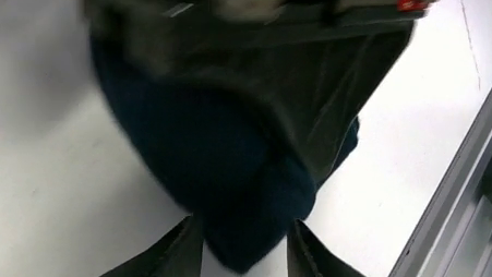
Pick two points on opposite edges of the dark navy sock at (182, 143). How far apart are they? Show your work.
Physical span ≈ 4.4 cm
Edges: (152, 173), (228, 99)
Apparent span = √((228 − 152)² + (173 − 99)²) = 106 px
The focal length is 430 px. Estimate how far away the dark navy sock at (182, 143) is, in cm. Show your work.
Distance = focal length × physical span ÷ apparent span = 430 × 4.4 ÷ 106 = 17.8 cm
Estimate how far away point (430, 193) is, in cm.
26.4
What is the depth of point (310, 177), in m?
0.188
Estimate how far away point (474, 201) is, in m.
0.281
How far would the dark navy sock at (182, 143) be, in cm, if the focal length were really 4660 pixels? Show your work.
Distance = focal length × physical span ÷ apparent span = 4660 × 4.4 ÷ 106 = 193.4 cm
